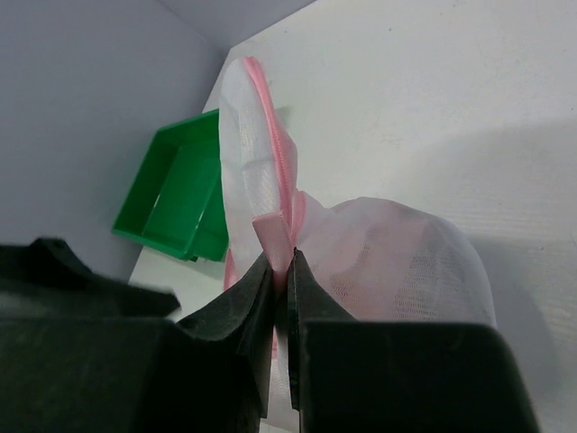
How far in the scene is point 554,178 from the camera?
248mm

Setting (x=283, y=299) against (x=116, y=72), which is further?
(x=116, y=72)

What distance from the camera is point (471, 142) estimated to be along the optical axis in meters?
0.305

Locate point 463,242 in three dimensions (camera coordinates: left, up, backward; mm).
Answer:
(-128, -21, -269)

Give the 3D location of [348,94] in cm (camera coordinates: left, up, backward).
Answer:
(-6.7, 15.4, -45.3)

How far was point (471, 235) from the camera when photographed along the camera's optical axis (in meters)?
0.274

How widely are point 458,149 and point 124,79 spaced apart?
699 mm

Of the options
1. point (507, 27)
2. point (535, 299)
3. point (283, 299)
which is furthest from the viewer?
point (507, 27)

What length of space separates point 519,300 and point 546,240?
0.148 ft

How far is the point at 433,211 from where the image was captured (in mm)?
305

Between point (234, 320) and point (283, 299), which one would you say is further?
point (283, 299)

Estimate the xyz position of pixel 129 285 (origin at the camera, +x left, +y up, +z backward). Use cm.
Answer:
(10.6, -4.5, -22.5)

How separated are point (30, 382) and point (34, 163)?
2.542 feet

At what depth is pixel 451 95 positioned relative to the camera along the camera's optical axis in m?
0.340

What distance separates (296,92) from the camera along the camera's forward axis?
546 mm

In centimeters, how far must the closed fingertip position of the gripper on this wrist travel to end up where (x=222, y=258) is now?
36.8

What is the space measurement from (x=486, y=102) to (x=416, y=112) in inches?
2.72

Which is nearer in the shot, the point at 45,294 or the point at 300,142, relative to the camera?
the point at 45,294

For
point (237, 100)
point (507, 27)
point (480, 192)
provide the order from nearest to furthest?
point (237, 100)
point (480, 192)
point (507, 27)

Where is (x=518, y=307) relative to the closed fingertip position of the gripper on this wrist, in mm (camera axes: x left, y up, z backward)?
(-153, -43, -84)

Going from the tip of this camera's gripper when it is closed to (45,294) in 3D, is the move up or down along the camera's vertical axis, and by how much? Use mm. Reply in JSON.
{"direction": "down", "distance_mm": 20}

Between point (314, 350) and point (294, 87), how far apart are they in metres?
0.565

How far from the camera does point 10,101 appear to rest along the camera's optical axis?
619 millimetres

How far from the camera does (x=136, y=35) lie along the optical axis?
2.456 feet

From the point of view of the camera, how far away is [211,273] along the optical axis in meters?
0.511

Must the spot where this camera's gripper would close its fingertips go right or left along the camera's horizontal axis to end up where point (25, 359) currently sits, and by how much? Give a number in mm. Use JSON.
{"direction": "left", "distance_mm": 19}

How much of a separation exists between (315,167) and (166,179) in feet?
1.512
